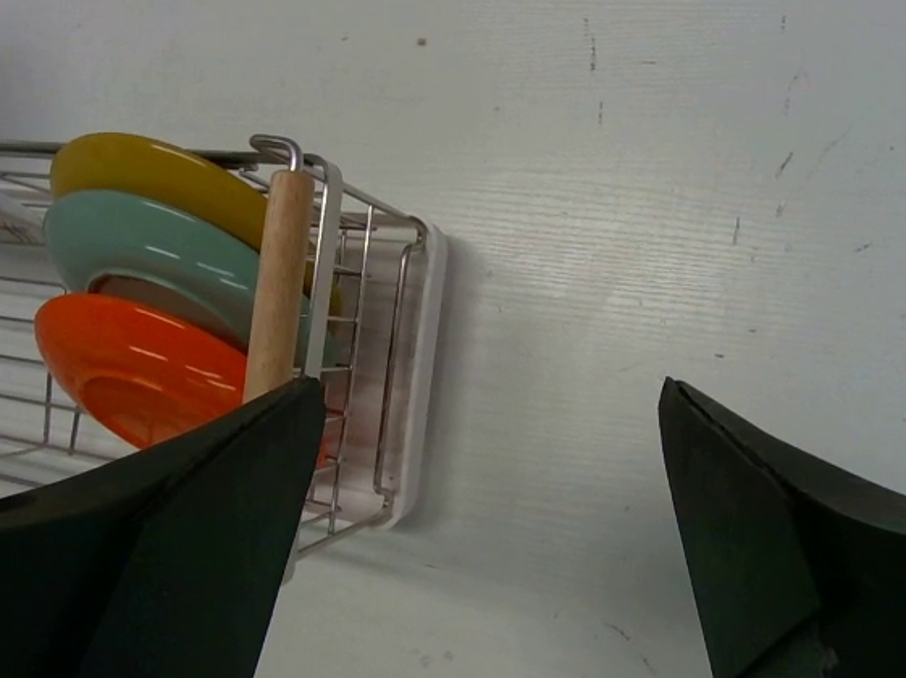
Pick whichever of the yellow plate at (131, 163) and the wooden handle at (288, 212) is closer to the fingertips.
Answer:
wooden handle
